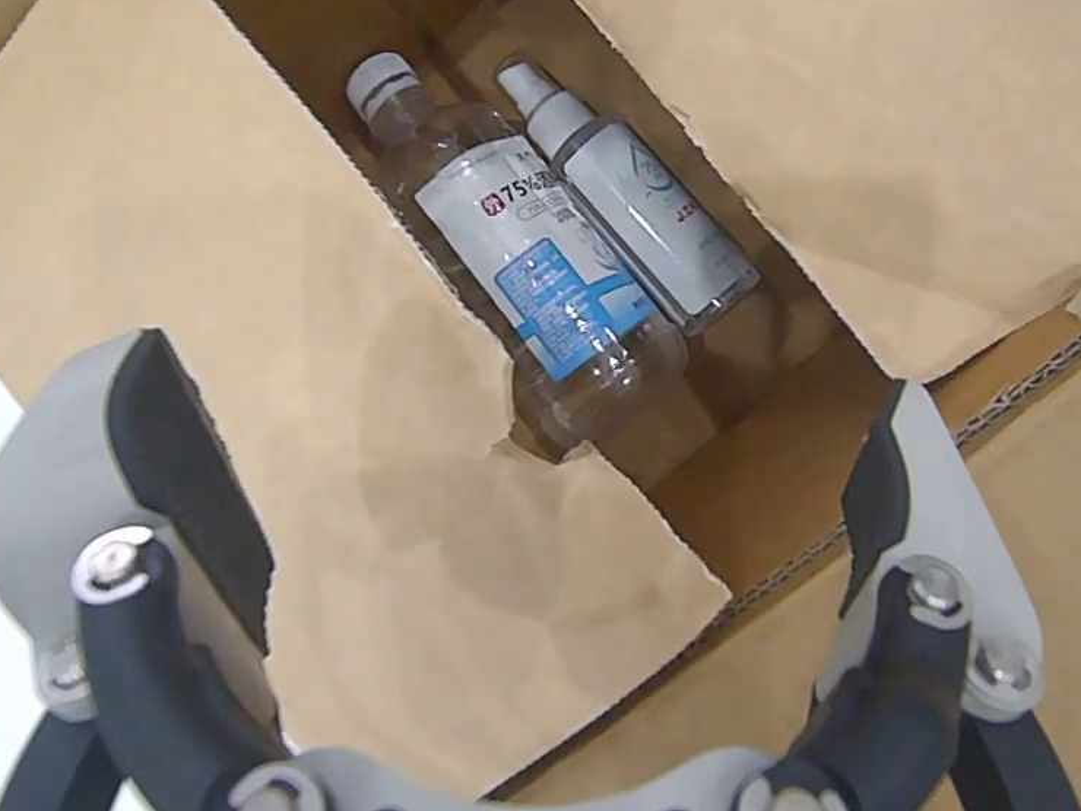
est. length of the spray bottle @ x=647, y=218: 139 mm
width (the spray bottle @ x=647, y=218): 36 mm
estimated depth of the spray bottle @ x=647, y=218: 280 mm
